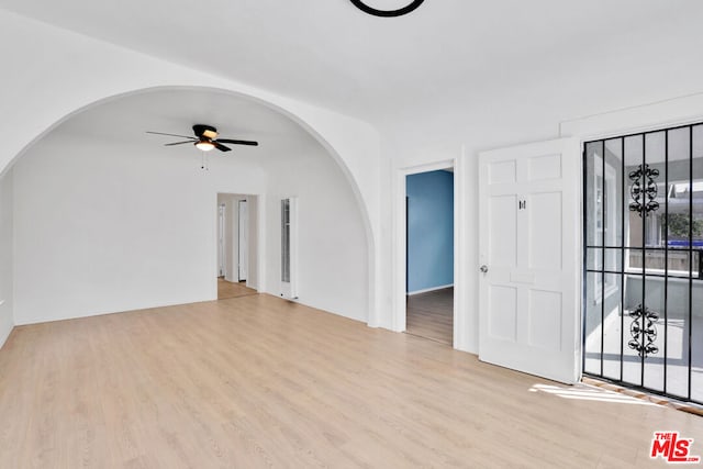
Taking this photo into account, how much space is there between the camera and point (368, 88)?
3391 millimetres

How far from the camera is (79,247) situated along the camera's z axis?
538 centimetres

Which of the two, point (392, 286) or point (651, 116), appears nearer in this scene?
point (651, 116)

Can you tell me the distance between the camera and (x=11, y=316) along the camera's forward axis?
15.4ft

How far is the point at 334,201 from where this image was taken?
554cm

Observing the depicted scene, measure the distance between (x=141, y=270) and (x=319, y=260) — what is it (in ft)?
10.2

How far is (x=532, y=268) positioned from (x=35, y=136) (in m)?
4.02

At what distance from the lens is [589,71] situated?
2.83 metres

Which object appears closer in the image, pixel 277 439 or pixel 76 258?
pixel 277 439

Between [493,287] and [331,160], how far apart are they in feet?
10.8

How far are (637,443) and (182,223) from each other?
6.66 metres

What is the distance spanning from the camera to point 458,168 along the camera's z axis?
3.77 m

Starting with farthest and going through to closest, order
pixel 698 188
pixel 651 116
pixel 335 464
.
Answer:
pixel 698 188 → pixel 651 116 → pixel 335 464

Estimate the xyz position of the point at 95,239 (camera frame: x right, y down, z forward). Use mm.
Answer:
(-4171, 89, 5508)

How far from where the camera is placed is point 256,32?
7.93 ft

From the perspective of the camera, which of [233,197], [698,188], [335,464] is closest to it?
[335,464]

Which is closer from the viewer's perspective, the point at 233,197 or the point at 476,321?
the point at 476,321

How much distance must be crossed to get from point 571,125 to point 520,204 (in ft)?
2.58

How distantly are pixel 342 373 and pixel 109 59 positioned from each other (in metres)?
3.20

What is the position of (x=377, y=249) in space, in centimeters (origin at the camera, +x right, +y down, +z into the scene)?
(35, 21, 466)

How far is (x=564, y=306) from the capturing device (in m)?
2.98

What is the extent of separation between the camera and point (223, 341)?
163 inches

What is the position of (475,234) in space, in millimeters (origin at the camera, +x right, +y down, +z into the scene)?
(1340, 0, 3672)
